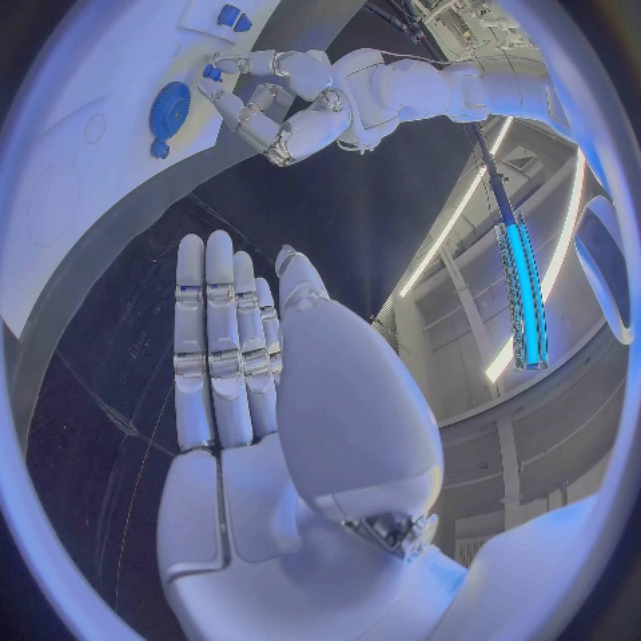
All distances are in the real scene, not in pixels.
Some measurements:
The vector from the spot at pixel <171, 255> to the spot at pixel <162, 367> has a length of 37.2 cm.
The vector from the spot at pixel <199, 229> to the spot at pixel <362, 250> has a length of 87.6 cm.
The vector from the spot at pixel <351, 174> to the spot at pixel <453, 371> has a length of 248.5 cm.
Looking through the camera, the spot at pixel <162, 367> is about 52.5 cm away.
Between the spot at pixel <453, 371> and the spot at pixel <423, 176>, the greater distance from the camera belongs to the spot at pixel <453, 371>.
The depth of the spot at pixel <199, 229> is 69.6 cm.
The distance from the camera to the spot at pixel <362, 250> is 101.4 cm.
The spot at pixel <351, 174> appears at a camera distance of 75.7 cm.
